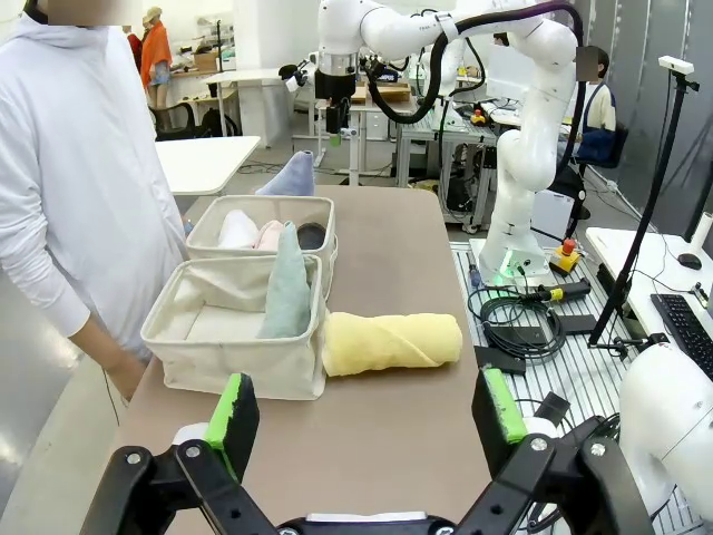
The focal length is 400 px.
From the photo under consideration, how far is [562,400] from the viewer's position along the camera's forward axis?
75.8cm

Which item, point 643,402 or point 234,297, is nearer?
point 643,402

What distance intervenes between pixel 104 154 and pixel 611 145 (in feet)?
10.355

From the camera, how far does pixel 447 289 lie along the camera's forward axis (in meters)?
0.856

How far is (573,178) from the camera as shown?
7.293 feet

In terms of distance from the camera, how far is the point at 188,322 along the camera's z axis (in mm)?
732

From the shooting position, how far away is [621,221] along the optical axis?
10.212ft

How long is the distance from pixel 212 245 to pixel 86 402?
1.341 m

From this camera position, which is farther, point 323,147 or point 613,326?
point 323,147

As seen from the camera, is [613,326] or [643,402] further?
[613,326]

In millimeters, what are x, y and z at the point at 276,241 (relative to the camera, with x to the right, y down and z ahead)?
(-168, -65, 837)

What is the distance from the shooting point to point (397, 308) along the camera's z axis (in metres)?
0.805

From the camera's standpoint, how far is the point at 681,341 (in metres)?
0.782

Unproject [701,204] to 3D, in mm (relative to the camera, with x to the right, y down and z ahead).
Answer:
(2742, -540, 2332)

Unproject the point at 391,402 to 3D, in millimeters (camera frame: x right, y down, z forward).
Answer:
(56, 209, 622)

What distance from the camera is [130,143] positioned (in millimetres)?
682

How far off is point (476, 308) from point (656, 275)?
63.8cm

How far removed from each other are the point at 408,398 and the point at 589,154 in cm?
282.1

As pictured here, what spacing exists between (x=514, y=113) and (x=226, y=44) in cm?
331.6

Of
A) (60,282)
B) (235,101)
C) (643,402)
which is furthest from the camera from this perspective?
(235,101)

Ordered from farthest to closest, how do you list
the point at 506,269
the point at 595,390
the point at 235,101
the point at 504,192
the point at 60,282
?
the point at 235,101
the point at 506,269
the point at 504,192
the point at 595,390
the point at 60,282

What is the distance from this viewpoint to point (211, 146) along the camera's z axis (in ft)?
5.371

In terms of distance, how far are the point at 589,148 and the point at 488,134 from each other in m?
0.948
